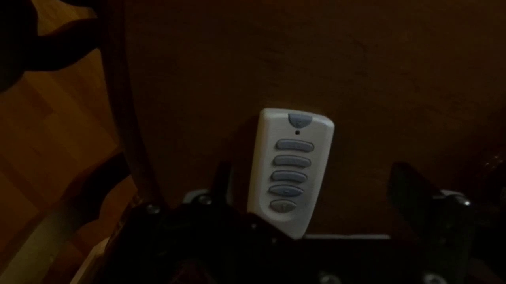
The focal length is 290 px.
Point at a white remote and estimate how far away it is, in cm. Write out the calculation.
Position in the image: (290, 174)
Opposite edges: (252, 167), (322, 179)
Size in the image = √((322 − 252)² + (179 − 167)²) = 71 px
Physical size ≈ 4.9 cm
Distance from the camera = focal length × physical size ÷ size in the image = 290 × 4.9 ÷ 71 = 20.0 cm
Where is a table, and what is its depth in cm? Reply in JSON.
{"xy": [376, 79], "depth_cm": 19.9}
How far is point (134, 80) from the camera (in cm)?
18.8
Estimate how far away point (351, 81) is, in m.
0.199
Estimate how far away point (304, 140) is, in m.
0.193
